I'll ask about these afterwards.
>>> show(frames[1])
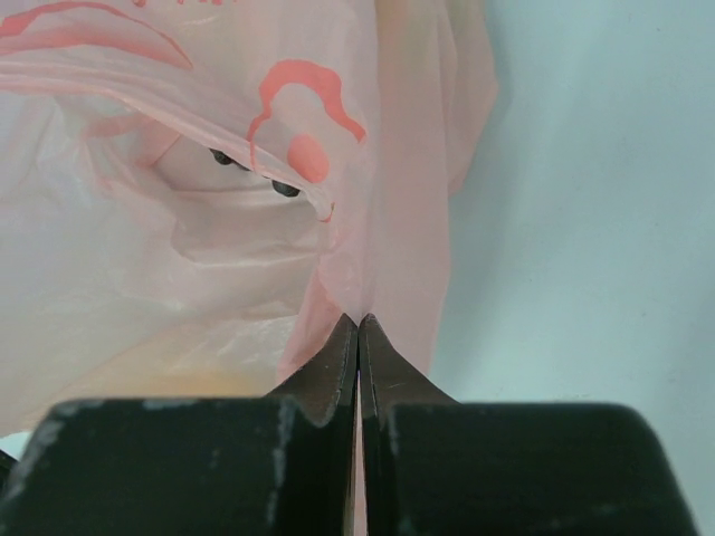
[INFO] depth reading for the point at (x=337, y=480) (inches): 2.4
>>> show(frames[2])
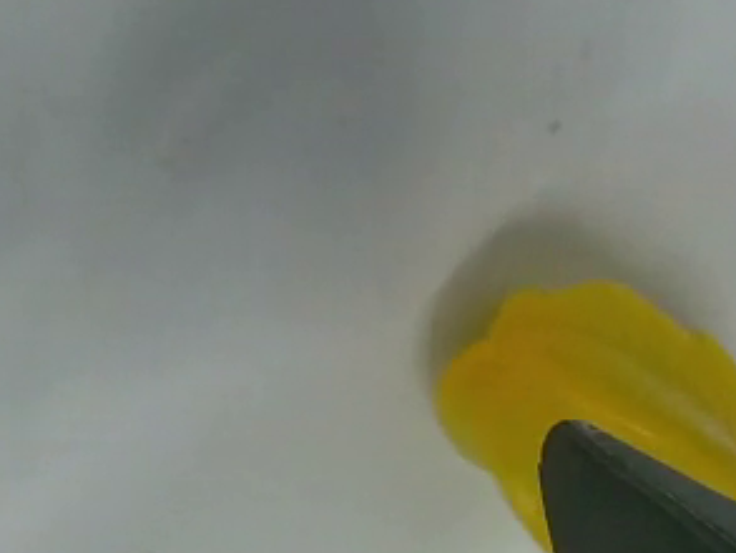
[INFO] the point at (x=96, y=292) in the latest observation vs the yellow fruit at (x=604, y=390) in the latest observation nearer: point at (x=96, y=292) in the latest observation
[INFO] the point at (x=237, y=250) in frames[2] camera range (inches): 8.6
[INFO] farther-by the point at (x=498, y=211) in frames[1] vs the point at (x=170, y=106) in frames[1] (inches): 1.9
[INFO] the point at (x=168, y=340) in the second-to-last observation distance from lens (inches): 14.2
